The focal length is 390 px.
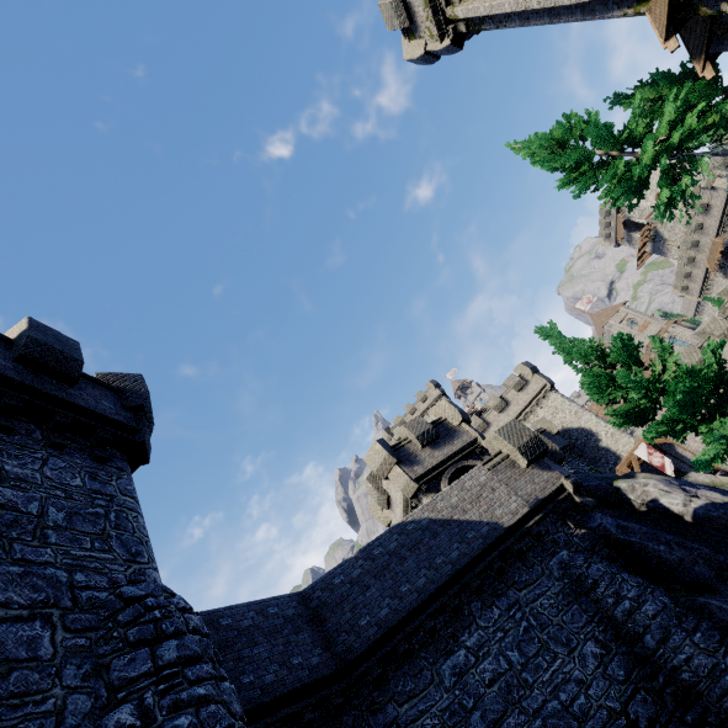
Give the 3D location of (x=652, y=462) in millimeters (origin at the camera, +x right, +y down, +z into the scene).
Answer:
(20927, 7195, 27754)

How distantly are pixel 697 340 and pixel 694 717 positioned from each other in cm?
7571

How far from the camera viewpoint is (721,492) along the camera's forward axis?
1366 centimetres

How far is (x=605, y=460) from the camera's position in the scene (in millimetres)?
34182

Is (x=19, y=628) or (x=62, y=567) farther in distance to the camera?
(x=62, y=567)

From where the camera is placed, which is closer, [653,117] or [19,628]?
[19,628]

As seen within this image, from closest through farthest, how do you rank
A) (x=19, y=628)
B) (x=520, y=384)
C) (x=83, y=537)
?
(x=19, y=628) → (x=83, y=537) → (x=520, y=384)

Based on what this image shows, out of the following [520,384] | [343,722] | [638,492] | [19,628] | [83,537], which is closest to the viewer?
[19,628]

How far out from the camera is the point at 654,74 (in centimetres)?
2046

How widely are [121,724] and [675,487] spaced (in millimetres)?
17290

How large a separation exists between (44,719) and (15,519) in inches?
128

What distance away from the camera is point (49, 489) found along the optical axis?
25.2ft

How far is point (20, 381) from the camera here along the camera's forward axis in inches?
349

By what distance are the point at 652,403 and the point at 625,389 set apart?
901 mm

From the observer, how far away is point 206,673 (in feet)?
20.6

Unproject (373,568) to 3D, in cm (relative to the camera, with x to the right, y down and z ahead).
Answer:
(36, 685, 1292)

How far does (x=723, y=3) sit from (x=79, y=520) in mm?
23126

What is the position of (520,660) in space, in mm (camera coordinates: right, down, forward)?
(4543, 8592, 10986)

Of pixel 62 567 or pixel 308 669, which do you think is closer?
pixel 62 567

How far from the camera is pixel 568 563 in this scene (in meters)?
13.0

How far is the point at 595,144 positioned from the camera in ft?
59.9

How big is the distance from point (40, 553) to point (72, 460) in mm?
2849

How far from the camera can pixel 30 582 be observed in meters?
5.94
